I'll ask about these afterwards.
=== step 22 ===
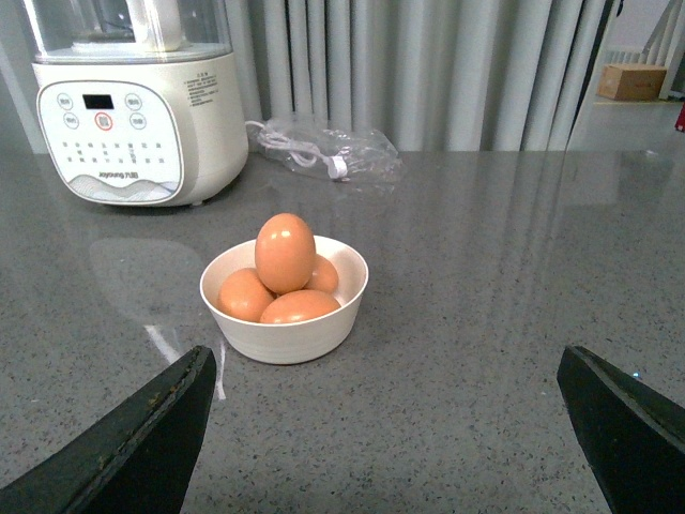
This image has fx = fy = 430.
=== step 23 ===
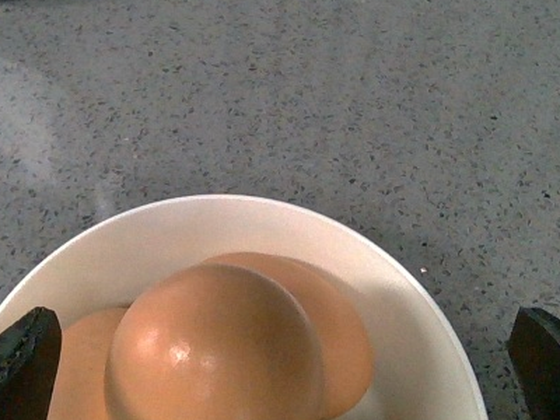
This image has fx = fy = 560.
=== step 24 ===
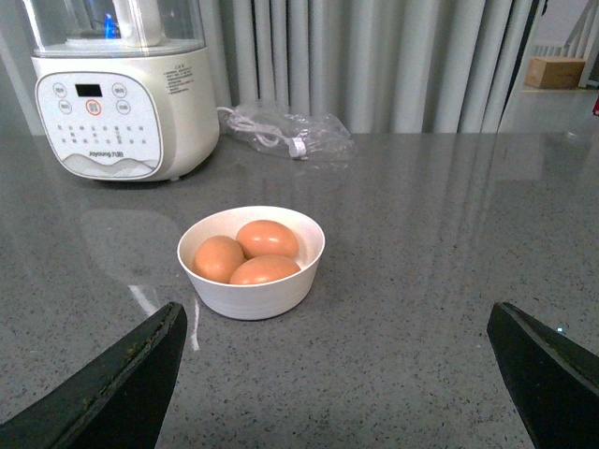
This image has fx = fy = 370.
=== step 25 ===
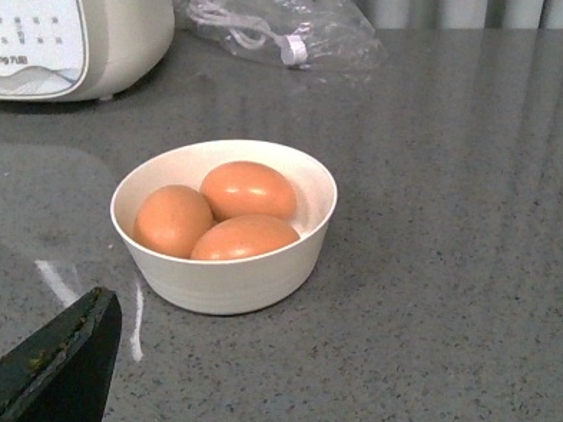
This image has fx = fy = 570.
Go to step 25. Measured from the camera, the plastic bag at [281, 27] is 60.3cm away.
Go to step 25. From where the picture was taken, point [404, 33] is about 68.4cm away.
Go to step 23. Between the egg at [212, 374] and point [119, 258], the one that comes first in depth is the egg at [212, 374].
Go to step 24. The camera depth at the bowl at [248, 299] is 26.1cm.
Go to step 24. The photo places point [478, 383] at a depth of 23.7cm.
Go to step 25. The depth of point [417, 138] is 44.9cm.
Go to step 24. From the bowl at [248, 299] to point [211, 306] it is 4.0cm.
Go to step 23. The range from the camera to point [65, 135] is 22.9cm.
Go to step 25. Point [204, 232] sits 29.3cm from the camera.
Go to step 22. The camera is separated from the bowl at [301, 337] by 26.4cm.
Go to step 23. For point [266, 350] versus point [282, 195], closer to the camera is point [266, 350].
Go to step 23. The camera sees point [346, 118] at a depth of 24.1cm.
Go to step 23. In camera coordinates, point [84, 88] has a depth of 24.7cm.
